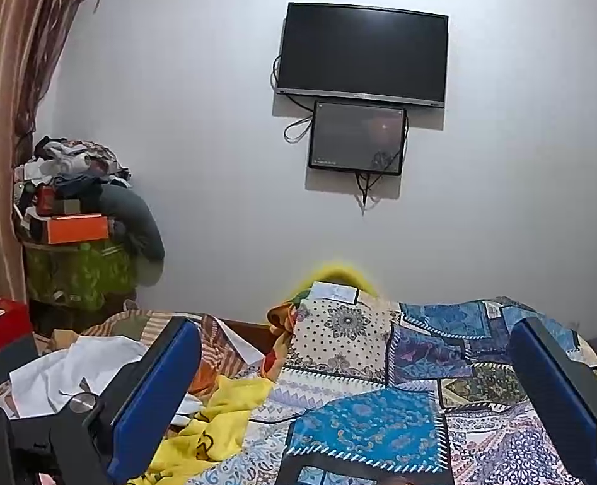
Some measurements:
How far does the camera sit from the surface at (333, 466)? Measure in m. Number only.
0.44
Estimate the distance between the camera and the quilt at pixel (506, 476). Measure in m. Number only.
0.35
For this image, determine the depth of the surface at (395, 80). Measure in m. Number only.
1.50
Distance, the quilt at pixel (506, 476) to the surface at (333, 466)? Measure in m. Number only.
0.22
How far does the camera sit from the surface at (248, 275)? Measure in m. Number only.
1.82
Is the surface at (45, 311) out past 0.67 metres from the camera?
Yep.
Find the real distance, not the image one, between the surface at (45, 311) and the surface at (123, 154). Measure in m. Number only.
0.87
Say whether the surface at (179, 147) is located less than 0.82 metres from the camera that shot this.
Nope.
